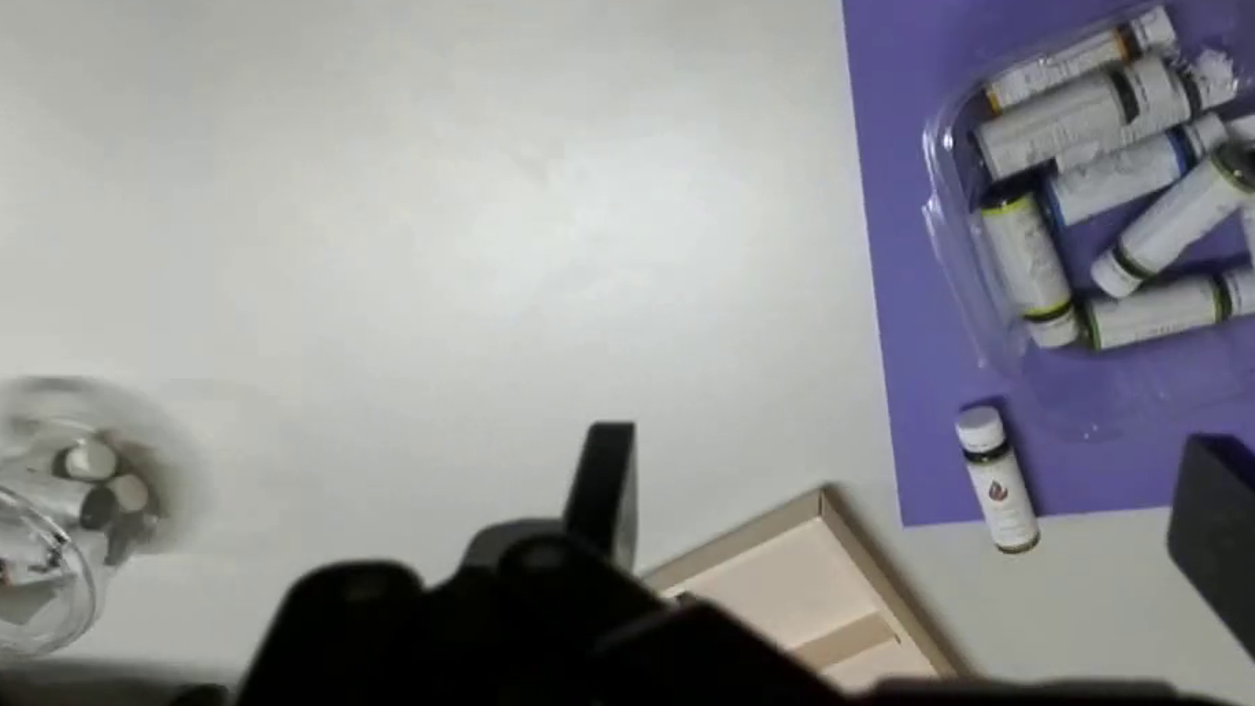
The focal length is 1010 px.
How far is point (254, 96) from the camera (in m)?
0.48
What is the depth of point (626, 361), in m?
0.52
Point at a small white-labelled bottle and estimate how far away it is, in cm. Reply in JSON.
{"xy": [995, 470], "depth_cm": 49.6}
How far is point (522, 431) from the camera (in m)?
0.54
